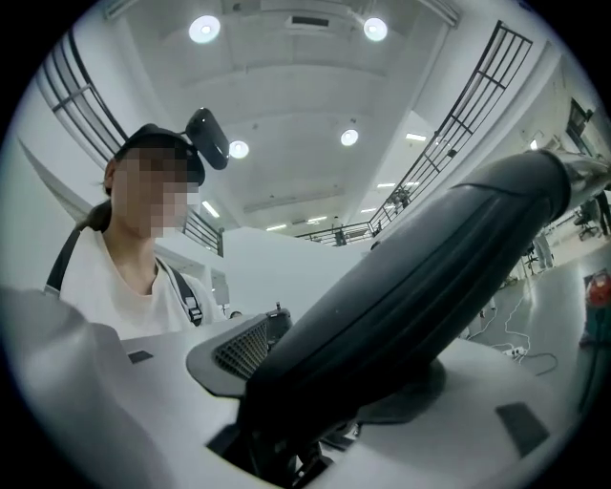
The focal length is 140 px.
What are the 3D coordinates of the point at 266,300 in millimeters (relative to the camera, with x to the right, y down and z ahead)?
(-1164, 1408, 3649)

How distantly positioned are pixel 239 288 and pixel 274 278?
1040 mm

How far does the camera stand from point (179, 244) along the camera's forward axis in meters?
2.30

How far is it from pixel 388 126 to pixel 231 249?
21.346ft

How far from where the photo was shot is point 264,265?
3.98 m

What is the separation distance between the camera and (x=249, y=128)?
10.792ft

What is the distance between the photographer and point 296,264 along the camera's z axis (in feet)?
13.45

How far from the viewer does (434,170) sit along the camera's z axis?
9.555 feet

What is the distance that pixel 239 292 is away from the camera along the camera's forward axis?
11.933 feet

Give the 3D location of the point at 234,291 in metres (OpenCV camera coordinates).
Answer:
(-2.100, 1.215, 3.630)

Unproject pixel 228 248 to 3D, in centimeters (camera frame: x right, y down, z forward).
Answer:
(-250.3, 2.8, 407.3)

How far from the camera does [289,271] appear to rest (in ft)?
13.11

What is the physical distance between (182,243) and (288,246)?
8.949 ft

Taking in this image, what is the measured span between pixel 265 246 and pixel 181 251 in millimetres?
2256

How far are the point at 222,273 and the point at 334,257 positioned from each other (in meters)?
3.33

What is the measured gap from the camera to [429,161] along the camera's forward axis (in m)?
3.08

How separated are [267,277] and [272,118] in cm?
454.7

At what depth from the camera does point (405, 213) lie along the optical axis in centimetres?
414.2
